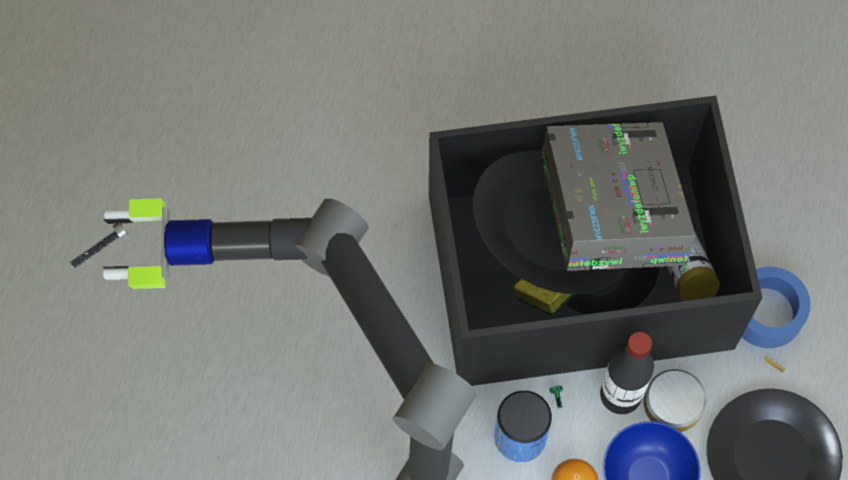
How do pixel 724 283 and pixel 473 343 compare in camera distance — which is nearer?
pixel 473 343

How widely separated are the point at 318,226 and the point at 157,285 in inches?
8.40

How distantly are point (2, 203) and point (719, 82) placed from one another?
43.00 inches

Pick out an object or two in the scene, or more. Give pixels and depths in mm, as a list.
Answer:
- bottle (628, 375): 2334 mm

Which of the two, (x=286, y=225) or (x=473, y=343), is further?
(x=473, y=343)

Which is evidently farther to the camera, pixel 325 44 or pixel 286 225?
pixel 325 44

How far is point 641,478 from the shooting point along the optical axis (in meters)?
2.440

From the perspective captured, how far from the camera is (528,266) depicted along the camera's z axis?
2341 millimetres

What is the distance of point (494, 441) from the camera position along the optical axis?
8.081ft

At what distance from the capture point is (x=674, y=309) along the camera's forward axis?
230.3cm

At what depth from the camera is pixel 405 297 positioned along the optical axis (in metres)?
2.542

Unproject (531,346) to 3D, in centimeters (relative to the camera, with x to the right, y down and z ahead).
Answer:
(14.5, 14.3, 236.1)

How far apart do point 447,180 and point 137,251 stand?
46.6 cm

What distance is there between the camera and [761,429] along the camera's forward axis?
2.467 metres

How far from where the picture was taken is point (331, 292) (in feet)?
8.348

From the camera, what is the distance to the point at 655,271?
2.512 metres

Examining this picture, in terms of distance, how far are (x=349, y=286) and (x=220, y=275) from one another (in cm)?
52.6

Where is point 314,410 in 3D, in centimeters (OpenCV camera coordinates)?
(-15.5, 24.1, 247.9)
